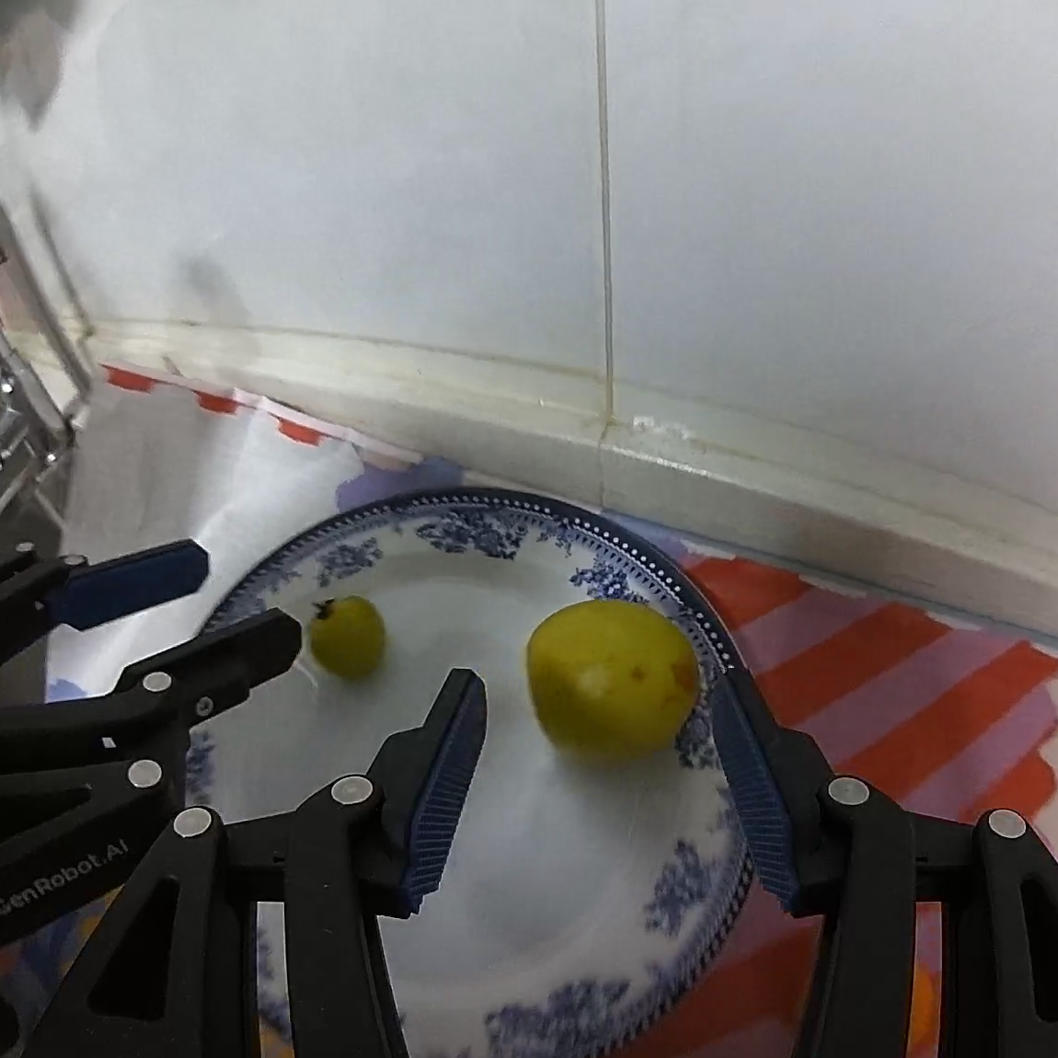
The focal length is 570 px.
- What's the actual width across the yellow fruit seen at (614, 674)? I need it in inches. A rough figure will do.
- About 2 inches.
